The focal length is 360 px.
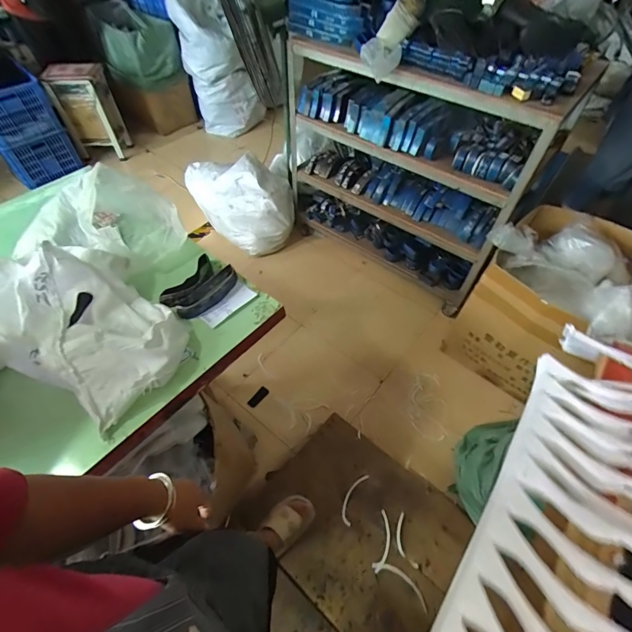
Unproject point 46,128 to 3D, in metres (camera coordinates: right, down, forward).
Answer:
(-1.389, -0.970, 1.845)

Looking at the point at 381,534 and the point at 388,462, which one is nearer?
the point at 381,534

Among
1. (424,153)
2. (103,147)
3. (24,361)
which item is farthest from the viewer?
(103,147)

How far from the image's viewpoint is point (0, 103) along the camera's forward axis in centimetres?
161.3

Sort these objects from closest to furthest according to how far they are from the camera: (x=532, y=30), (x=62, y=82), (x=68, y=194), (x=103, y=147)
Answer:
(x=68, y=194), (x=532, y=30), (x=62, y=82), (x=103, y=147)

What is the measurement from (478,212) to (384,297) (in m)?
0.65

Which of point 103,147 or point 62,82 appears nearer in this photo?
point 62,82

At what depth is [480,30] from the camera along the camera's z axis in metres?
1.25

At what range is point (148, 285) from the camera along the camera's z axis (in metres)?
1.01

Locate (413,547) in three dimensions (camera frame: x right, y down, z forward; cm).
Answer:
(31.8, 75.7, 116.8)

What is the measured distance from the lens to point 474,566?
0.37 meters

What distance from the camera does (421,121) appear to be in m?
1.41

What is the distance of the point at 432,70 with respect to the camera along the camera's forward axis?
4.014 feet

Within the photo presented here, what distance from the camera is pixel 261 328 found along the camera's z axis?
93.9 centimetres

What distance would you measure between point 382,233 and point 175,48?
1762 millimetres

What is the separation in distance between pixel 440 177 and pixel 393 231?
0.43 metres

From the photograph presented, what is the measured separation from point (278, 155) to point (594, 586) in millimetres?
2547

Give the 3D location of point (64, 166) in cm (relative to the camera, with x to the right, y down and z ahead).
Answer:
(-146.0, -86.9, 207.2)

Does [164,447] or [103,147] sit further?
[103,147]

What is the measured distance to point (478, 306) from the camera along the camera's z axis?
4.798ft

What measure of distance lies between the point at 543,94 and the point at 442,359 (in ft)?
3.52

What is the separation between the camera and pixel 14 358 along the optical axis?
2.571 ft

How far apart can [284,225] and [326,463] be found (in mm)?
1309
